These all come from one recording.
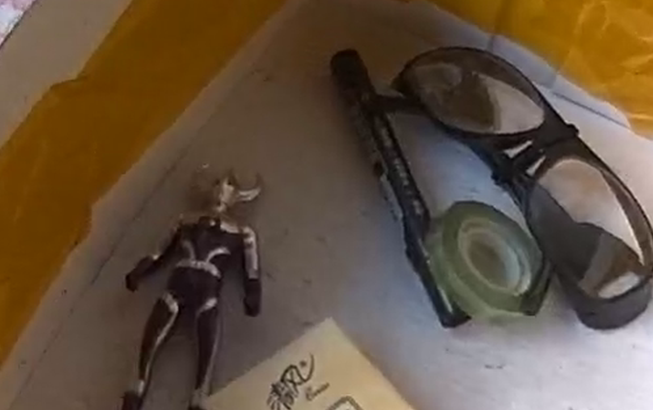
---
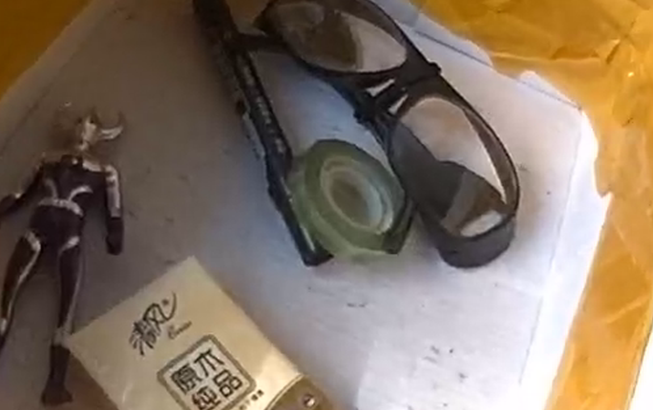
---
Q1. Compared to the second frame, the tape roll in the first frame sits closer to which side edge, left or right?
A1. right

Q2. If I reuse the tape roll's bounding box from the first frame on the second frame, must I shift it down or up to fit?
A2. up

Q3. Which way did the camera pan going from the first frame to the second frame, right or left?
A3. right

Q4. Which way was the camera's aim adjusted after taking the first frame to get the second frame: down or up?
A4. down

